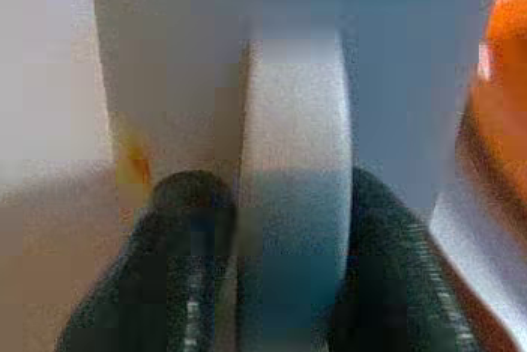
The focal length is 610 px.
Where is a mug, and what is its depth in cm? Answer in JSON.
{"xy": [293, 3], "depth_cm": 9.1}
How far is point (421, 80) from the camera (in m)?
0.10
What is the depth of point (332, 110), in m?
0.07
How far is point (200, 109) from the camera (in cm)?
10.5
